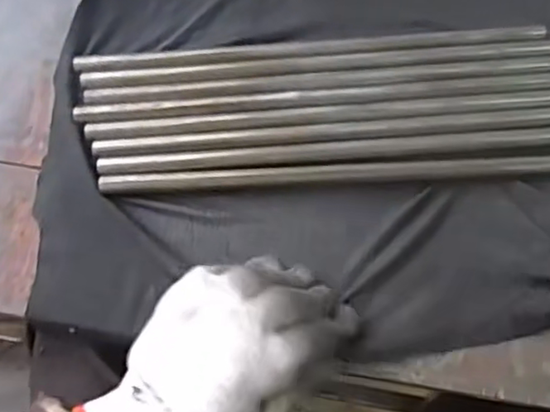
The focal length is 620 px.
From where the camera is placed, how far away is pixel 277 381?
0.332 metres

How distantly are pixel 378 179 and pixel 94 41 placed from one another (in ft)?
0.805

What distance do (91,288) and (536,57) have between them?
35.2cm

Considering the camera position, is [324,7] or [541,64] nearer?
[541,64]

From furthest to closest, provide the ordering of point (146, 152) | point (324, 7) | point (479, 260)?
point (324, 7)
point (146, 152)
point (479, 260)

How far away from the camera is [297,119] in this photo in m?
0.448

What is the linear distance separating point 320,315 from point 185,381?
8.7cm

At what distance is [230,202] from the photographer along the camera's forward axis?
0.438m

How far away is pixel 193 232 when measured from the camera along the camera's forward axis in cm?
43.0

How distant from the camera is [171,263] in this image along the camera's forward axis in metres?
0.421

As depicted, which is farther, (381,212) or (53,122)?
(53,122)

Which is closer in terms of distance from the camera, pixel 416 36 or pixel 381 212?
pixel 381 212

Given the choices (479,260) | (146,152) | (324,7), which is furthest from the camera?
(324,7)

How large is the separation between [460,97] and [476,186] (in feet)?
0.221

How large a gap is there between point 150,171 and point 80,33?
138 millimetres

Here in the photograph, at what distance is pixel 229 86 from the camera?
1.500 feet

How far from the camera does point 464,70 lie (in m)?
0.448

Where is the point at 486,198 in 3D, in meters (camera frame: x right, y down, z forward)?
(0.145, -0.005, 0.419)

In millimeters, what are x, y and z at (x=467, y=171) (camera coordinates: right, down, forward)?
(134, -24, 425)

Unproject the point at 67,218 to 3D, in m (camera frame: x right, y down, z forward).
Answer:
(-0.142, 0.009, 0.435)

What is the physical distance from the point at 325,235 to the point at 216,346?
0.400ft

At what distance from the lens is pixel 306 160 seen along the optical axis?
0.442 m

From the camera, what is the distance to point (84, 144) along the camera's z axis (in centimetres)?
45.0
